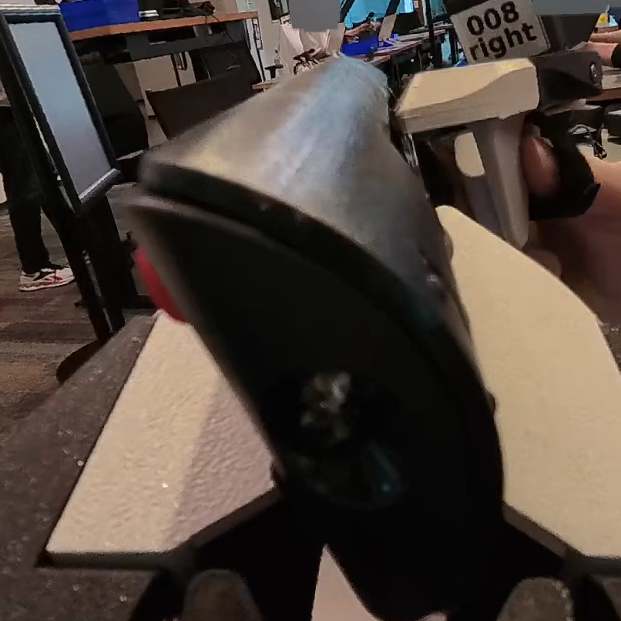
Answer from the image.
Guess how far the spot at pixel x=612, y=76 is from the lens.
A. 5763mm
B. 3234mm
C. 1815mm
C.

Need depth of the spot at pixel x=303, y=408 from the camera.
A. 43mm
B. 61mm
B.

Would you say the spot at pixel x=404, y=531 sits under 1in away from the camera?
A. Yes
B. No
B.

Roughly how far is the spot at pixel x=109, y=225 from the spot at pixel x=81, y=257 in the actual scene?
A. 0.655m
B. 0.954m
A.

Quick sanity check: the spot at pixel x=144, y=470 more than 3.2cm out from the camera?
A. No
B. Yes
B.

